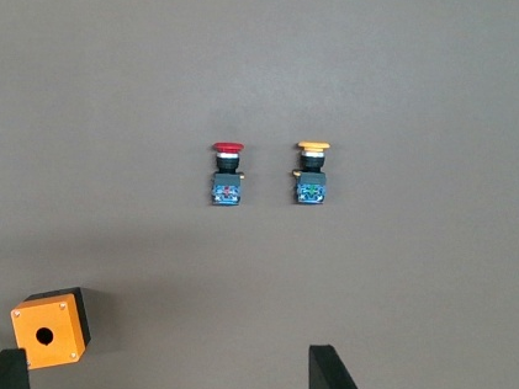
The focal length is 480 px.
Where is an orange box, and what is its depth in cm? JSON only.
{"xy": [51, 321], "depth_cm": 58.2}
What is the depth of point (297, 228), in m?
0.63
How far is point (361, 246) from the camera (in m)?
0.63
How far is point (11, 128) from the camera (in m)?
0.63
